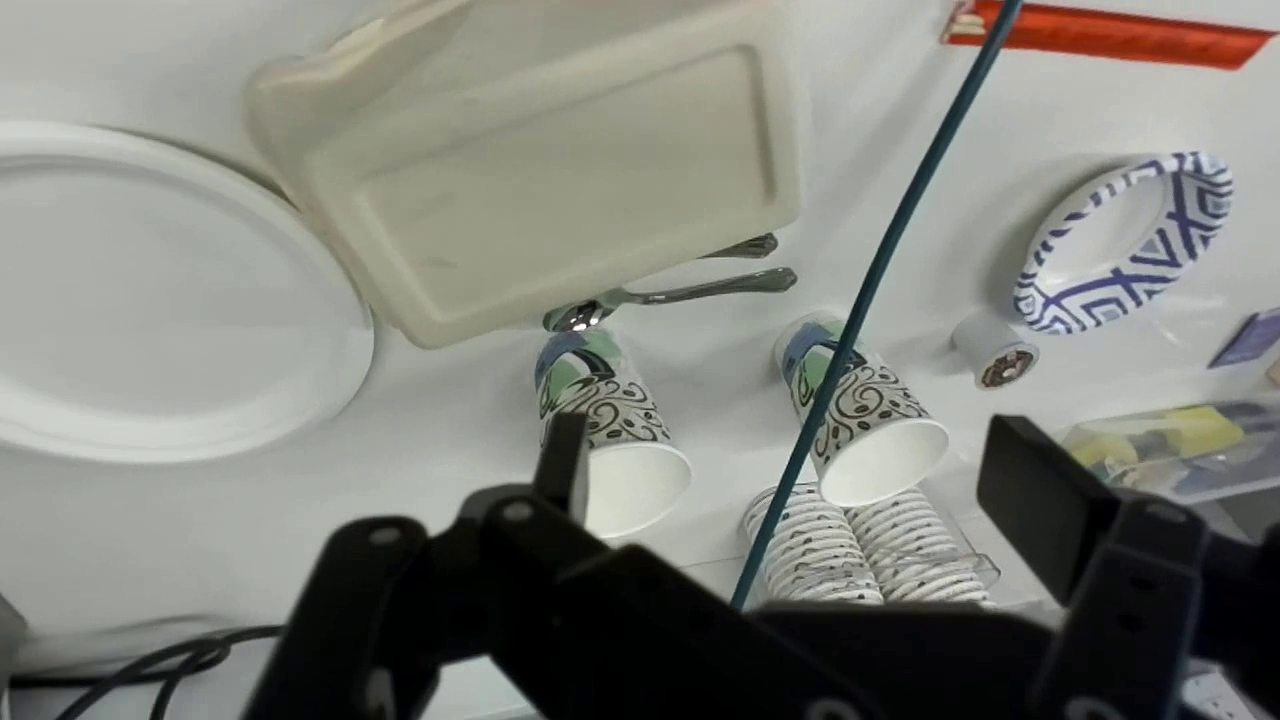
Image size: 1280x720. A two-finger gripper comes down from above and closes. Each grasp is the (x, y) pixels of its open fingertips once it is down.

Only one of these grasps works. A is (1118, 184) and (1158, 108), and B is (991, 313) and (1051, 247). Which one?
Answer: A

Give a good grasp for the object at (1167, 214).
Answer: [[1144, 191], [1229, 155]]

